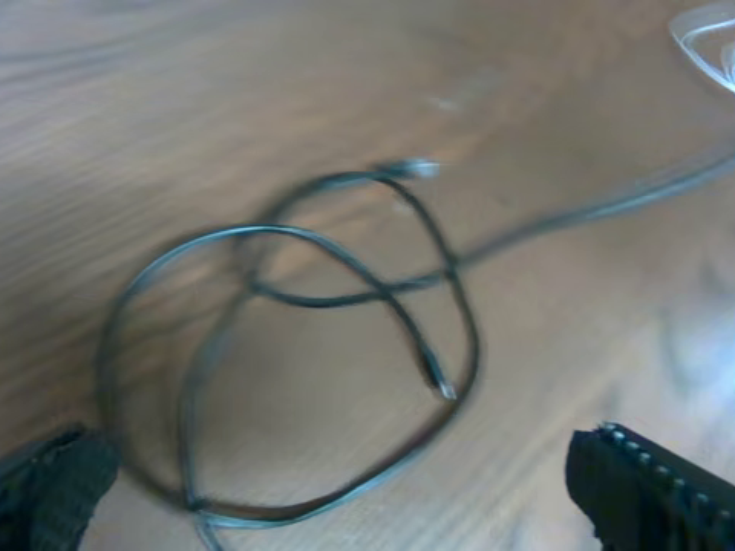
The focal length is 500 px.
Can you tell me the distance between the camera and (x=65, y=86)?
307 millimetres

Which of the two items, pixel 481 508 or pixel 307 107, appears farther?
pixel 307 107

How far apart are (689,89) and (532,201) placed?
0.894 feet

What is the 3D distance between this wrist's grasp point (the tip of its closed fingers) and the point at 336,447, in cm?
16.9

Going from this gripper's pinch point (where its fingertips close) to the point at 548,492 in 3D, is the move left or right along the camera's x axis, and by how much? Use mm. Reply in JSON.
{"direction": "right", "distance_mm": 105}

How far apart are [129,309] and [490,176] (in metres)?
0.263

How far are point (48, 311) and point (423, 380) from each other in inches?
7.98

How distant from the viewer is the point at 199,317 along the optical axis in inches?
10.44

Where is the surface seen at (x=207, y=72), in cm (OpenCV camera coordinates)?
(-11.3, -14.3, 34.5)

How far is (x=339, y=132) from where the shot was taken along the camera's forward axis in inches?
13.92

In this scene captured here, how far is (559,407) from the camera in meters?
0.302

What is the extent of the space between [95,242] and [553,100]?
1.244 ft

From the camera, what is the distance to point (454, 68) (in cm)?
42.1

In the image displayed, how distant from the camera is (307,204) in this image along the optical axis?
0.318 meters

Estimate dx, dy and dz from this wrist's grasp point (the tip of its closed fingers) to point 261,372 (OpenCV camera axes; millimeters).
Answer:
(-51, 18, 166)

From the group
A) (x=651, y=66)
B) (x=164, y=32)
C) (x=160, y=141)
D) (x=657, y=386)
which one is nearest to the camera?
(x=160, y=141)

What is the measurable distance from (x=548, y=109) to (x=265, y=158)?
0.832 ft

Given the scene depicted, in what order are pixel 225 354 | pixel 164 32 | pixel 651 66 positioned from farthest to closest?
pixel 651 66
pixel 164 32
pixel 225 354

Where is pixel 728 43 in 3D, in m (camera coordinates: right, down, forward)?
(0.404, -0.260, 0.572)

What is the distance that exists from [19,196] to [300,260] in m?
0.161

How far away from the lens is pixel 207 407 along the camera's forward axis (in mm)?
246

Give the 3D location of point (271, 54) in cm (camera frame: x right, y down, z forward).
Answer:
(-7.2, -16.6, 37.0)

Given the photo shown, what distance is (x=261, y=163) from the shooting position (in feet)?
1.058

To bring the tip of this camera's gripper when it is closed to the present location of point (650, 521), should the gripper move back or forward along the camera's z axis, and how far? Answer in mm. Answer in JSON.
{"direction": "back", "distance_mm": 18}

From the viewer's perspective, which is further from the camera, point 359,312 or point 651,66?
point 651,66

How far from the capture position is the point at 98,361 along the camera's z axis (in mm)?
241
